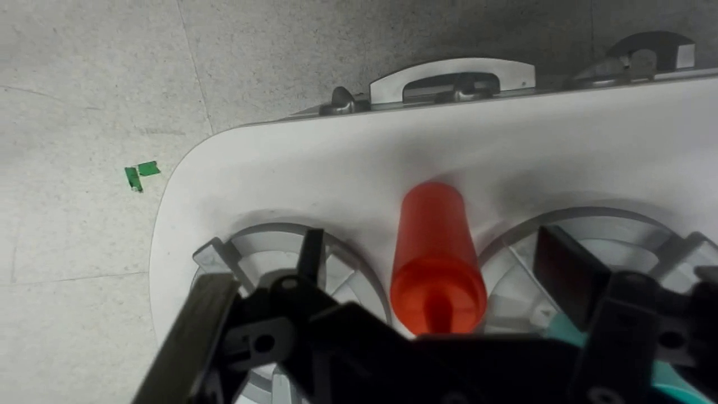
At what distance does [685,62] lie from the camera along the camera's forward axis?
0.892ft

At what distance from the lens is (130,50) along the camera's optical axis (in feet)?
2.35

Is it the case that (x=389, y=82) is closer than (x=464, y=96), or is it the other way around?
(x=464, y=96)

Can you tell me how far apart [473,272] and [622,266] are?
116mm

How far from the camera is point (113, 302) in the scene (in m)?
0.89

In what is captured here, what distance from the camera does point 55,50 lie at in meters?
0.74

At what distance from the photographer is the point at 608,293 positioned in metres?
0.11

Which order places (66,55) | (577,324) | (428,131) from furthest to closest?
1. (66,55)
2. (428,131)
3. (577,324)

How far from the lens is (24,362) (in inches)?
38.96

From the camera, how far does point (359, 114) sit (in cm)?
21.7

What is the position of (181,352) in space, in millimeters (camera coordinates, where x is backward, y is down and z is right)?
(-90, 32, -39)

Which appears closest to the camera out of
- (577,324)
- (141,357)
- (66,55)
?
(577,324)

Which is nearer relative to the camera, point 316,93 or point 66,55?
point 316,93

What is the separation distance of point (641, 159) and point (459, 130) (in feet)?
0.28

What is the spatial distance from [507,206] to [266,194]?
0.444 feet

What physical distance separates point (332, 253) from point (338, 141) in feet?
0.33

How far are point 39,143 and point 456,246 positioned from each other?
939 mm

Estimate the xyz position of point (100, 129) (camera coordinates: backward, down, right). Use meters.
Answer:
(-0.771, -0.138, -0.487)

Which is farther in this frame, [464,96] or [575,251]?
[464,96]

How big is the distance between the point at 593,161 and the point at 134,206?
822 millimetres

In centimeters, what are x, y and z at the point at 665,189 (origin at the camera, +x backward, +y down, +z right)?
(-19.9, -0.6, 14.7)

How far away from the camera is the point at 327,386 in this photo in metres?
0.11

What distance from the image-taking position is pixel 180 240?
266mm
